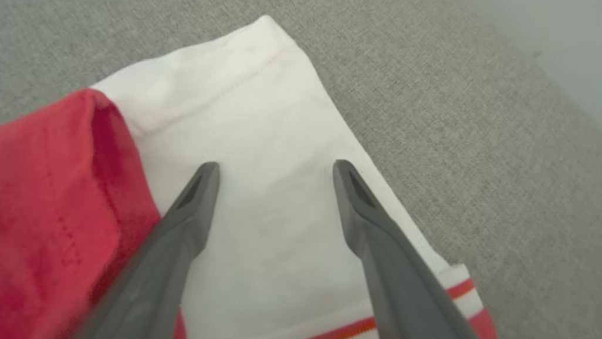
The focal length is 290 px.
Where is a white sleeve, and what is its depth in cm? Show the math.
Pixel: (263, 122)
Edge pixels: (229, 33), (334, 330)
Size in the image = sqrt((334 - 229)^2 + (330 - 33)^2) = 315 px
Real size ≈ 12.0 cm
Distance from the camera = focal length * real size / size in the image = 290 * 12.0 / 315 = 11.0 cm
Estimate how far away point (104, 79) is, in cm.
11.1
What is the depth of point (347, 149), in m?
0.111
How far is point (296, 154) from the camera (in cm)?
11.0
